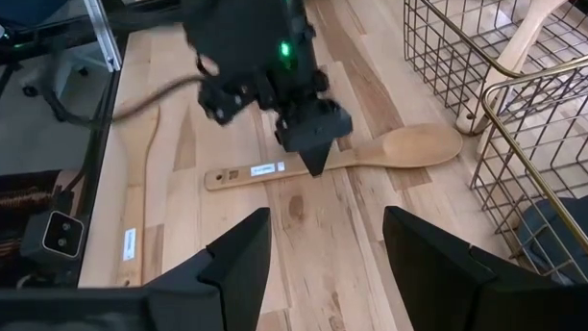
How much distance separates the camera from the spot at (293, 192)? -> approximately 35.8 centimetres
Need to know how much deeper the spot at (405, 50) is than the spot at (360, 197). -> approximately 11.6 centimetres
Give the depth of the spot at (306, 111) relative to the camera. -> approximately 24.3 centimetres
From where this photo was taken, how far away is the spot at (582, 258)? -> approximately 23.9 centimetres
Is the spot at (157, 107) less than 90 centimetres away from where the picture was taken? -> yep
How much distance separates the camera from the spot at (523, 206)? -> approximately 30.9 centimetres
